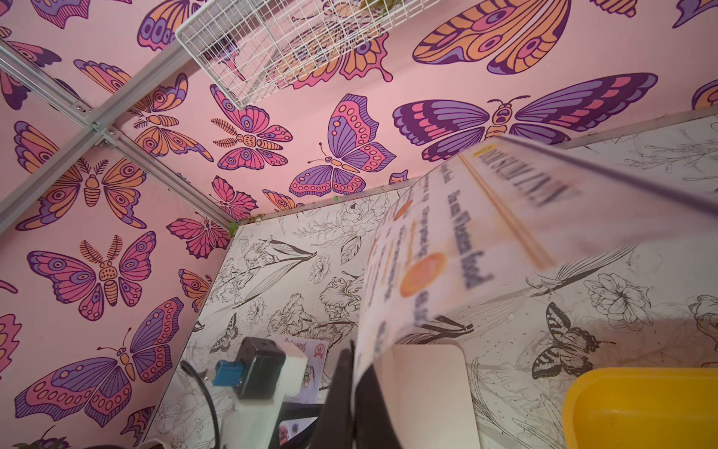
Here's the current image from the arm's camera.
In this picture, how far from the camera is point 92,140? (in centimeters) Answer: 56.0cm
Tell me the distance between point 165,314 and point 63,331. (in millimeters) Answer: 185mm
